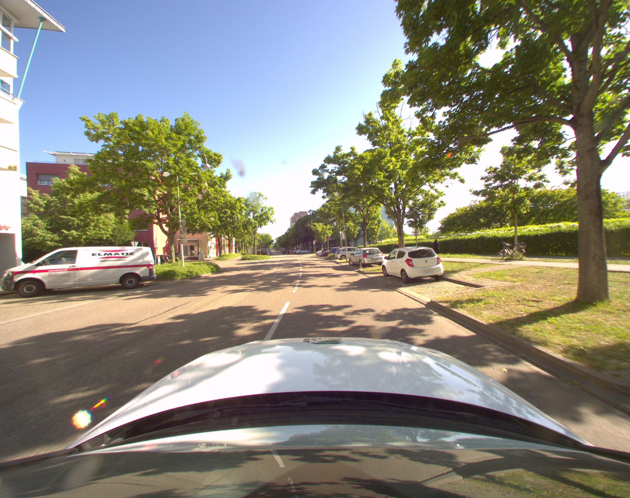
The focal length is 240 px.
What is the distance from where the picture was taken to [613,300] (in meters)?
4.84

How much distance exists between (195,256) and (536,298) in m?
48.9

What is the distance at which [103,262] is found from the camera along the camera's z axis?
10.4m

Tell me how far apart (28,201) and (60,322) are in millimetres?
22422

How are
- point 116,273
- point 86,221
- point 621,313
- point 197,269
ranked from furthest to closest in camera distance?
1. point 86,221
2. point 197,269
3. point 116,273
4. point 621,313

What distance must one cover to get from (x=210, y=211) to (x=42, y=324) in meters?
16.0

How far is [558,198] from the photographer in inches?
1149

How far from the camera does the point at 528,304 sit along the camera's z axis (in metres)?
5.19

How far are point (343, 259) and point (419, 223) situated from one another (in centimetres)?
881

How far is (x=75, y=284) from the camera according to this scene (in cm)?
985

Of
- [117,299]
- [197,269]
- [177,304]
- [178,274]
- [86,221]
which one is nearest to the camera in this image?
[177,304]

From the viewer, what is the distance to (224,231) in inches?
1538

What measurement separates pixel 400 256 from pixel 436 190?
8.64 m

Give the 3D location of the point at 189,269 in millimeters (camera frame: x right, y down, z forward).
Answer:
(-8341, 1382, 15148)

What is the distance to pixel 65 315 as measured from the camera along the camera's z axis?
6305 mm

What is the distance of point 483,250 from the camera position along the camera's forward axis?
19.6 m

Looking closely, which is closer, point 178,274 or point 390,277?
point 390,277

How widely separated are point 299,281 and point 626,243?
16423 mm

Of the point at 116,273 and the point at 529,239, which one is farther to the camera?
the point at 529,239

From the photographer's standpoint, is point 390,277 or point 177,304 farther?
point 390,277

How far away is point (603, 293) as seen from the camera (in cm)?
528

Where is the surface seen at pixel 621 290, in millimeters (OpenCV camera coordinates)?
(7382, 1038, 5767)

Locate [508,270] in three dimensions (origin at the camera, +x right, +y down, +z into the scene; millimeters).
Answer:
(7856, 953, 9814)
